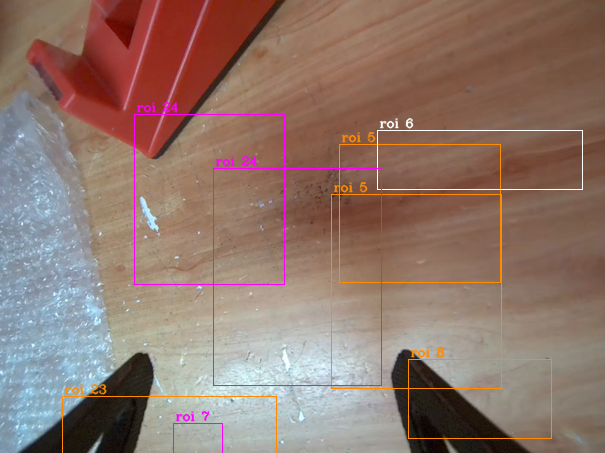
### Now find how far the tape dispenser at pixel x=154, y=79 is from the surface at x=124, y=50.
1.9 cm

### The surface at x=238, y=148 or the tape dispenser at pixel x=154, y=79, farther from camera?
The surface at x=238, y=148

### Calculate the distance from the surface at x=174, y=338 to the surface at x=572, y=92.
27.0 cm

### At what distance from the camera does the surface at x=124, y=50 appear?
12.7 cm

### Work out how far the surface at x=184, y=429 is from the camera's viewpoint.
17.8 cm

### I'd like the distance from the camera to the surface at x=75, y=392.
19.4 cm

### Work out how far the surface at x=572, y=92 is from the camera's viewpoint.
14.1 cm

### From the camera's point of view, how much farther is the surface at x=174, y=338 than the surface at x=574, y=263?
3.8 cm

